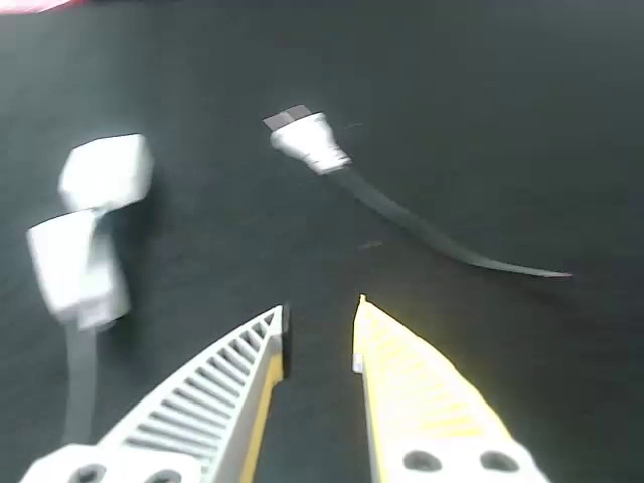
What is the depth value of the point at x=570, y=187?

In this image, the depth of the point at x=570, y=187 is roughly 0.252 meters.

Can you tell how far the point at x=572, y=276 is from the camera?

The point at x=572, y=276 has a depth from the camera of 0.221 meters.

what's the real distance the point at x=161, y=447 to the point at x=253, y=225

From the point at x=161, y=447 to the point at x=253, y=225 it is 0.169 meters.

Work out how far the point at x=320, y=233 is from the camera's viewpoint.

The z-distance from the camera to the point at x=320, y=233 is 0.238 meters.

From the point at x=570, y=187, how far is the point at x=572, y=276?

The Euclidean distance from the point at x=570, y=187 to the point at x=572, y=276 measures 0.058 meters.

